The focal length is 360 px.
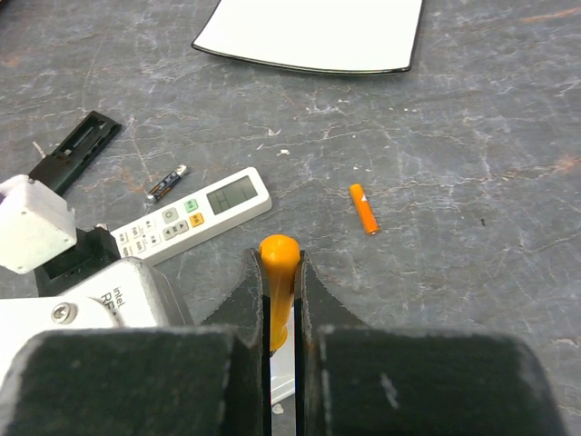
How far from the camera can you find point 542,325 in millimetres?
237

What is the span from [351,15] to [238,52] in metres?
0.121

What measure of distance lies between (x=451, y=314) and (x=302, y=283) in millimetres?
176

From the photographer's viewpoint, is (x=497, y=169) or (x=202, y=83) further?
(x=202, y=83)

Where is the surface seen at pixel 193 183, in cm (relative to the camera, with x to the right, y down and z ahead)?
(-8.4, -3.0, 31.2)

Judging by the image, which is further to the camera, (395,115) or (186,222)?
(395,115)

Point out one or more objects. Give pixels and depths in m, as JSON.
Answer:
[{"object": "flat black bar", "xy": [77, 150], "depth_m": 0.330}, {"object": "thin orange cylinder", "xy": [363, 208], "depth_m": 0.276}]

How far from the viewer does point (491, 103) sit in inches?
12.35

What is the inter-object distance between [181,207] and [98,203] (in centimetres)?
9.0

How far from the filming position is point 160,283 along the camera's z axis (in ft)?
0.330

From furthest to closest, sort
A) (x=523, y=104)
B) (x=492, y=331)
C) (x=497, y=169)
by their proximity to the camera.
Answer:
(x=523, y=104), (x=497, y=169), (x=492, y=331)

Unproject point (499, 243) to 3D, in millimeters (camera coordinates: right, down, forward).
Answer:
(157, 19, 262)

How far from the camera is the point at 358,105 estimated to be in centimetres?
32.8

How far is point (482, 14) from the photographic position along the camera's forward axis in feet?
1.175

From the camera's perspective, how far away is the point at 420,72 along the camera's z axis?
33.6cm

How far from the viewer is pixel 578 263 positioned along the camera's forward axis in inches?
9.88

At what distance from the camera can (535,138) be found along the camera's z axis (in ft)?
0.967

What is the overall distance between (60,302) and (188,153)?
25.2 centimetres
